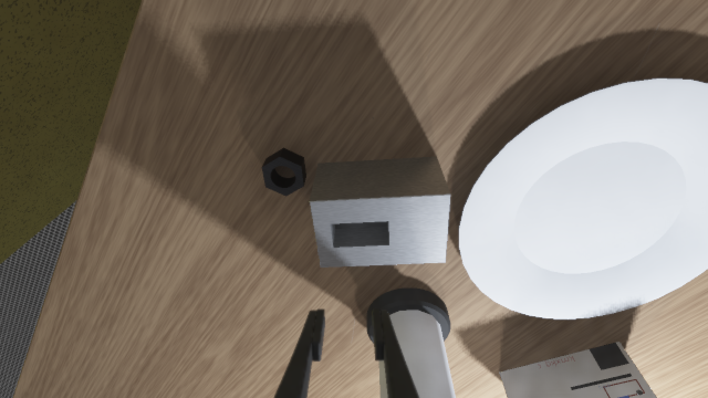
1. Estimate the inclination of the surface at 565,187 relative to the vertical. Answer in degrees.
90
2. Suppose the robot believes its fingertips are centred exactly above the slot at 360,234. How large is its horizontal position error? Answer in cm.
7.6
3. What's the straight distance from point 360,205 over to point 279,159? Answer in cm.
7.8
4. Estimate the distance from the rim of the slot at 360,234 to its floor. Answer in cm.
2.4
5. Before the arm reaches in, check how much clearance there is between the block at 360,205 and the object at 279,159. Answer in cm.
1.1
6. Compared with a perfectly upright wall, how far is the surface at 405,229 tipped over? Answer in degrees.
90
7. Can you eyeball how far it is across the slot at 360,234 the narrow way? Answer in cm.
2.3
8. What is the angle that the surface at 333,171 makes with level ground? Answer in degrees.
90
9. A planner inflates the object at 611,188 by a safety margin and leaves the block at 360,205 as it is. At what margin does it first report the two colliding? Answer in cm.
2.0
